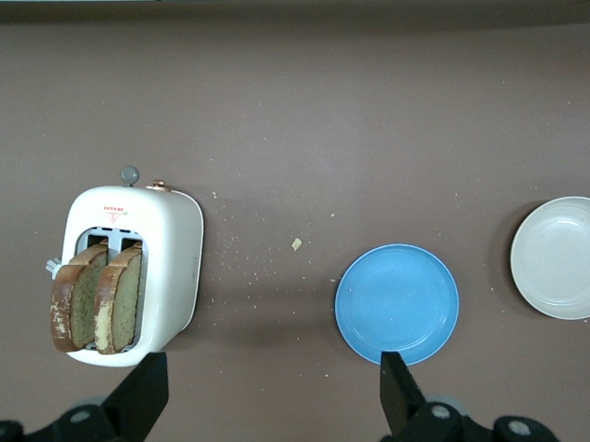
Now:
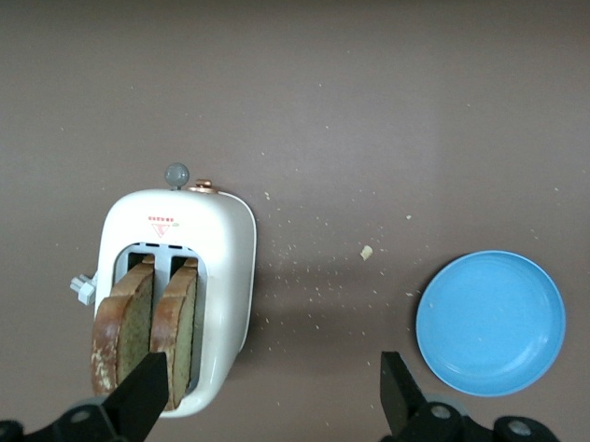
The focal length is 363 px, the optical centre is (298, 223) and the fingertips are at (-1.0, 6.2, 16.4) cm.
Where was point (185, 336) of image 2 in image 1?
[128, 299]
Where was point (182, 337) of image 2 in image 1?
[124, 298]
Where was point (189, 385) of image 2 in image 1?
[134, 341]
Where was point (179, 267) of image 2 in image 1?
[128, 247]
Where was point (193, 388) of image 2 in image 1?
[136, 343]
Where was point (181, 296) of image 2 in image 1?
[123, 266]
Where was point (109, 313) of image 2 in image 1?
[65, 276]
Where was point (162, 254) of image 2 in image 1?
[115, 236]
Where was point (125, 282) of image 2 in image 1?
[82, 255]
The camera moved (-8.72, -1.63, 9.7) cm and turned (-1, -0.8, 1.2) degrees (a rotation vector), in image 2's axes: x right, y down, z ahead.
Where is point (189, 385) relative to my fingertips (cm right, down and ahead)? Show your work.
In image 1: (134, 341)
Lens distortion: small
Without the rotation = (134, 341) rotated by (1, 0.8, -1.2) degrees = (143, 337)
Disparity in y = 337 − 385 = -48 px
Pixels from centre = 337 − 223 = 114 px
Depth = (focal length × move down − pixels from centre × move ahead) ÷ disparity = (363 × (-1.63) − 114 × 9.7) ÷ (-48) = (-591.69 − 1105.8) ÷ (-48) = -1697.49 ÷ (-48) = 35.4 cm
Right of the camera ≈ -10.7 cm
Down from the camera ≈ 16.0 cm
Offset = (right, down, depth) − fingertips = (-10.7, 16.0, 35.4) − (-1.0, 6.2, 16.4) = (-9.7, 9.8, 19.0) cm
If I closed now, would that point be between the fingertips? no
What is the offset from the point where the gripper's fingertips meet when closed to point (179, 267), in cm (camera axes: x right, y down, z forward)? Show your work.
In image 1: (128, 247)
Lens distortion: small
Without the rotation = (128, 247) rotated by (1, 0.8, -1.2) degrees = (135, 244)
Disparity in x = 135 − 179 = -44 px
Pixels from centre = 135 − 298 = -163 px
Depth = (focal length × move right − pixels from centre × move ahead) ÷ disparity = (363 × (-8.72) − (-163) × 9.7) ÷ (-44) = (-3165.36 − (-1581.1)) ÷ (-44) = -1584.26 ÷ (-44) = 36.0 cm
Right of the camera = (x − centre x) × depth ÷ focal length = (179 − 298) × 36.0 ÷ 363 = -11.8 cm
Down from the camera = (y − centre y) × depth ÷ focal length = (267 − 223) × 36.0 ÷ 363 = 4.4 cm
Offset = (right, down, depth) − fingertips = (-11.8, 4.4, 36.0) − (-1.0, 6.2, 16.4) = (-10.8, -1.8, 19.6) cm
If I closed now, would that point be between the fingertips? no
